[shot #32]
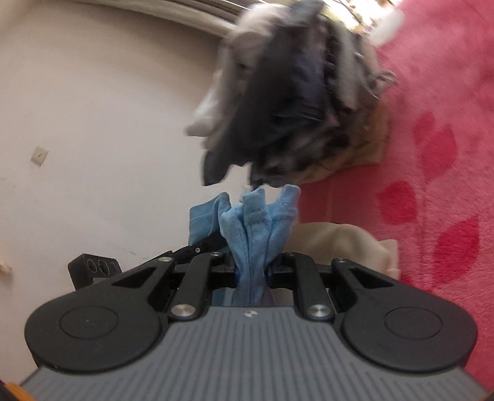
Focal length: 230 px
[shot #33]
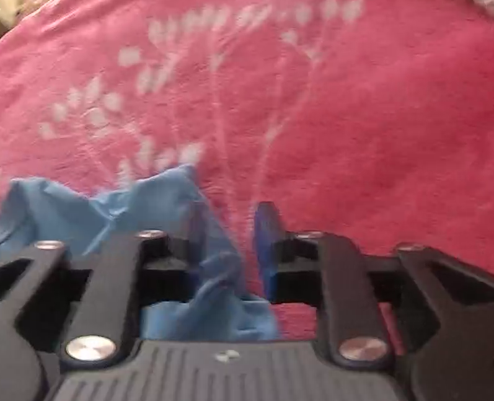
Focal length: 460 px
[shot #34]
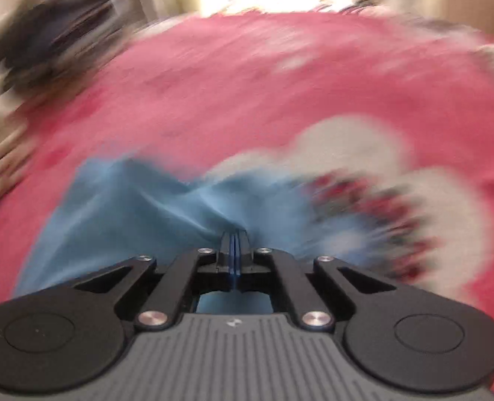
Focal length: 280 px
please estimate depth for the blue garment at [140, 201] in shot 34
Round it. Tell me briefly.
18 centimeters.
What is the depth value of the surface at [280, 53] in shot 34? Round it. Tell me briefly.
Estimated at 31 centimeters.
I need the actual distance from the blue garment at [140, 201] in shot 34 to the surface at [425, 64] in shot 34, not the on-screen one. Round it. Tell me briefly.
Approximately 36 centimeters.
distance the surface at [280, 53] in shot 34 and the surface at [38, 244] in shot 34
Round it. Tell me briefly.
Somewhere around 33 centimeters.
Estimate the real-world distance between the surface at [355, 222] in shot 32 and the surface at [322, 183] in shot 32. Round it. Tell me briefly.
Around 9 centimeters.
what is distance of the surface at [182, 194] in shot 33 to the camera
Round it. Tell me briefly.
18 centimeters, roughly.
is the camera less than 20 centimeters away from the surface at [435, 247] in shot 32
yep
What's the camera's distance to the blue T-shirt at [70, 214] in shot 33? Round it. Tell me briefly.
I'd say 19 centimeters.
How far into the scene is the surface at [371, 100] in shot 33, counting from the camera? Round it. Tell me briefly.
19 centimeters from the camera.
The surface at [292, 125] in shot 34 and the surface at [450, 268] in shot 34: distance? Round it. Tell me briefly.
Straight line: 17 centimeters.
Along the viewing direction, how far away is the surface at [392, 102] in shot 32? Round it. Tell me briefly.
It's roughly 21 centimeters from the lens.
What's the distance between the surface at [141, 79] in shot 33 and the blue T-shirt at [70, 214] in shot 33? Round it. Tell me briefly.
Roughly 11 centimeters.
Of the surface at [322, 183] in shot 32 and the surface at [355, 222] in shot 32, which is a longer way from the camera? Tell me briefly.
I think the surface at [322, 183] in shot 32.
